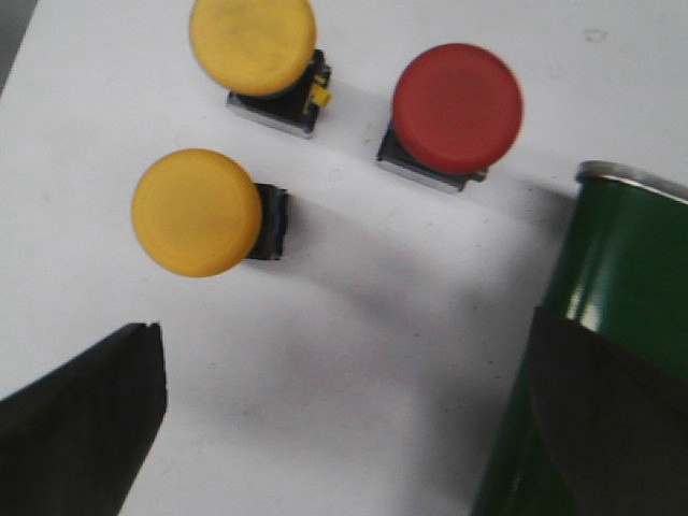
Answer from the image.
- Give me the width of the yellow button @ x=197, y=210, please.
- roughly 4 centimeters
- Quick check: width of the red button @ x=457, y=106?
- Around 4 centimeters, I'd say.
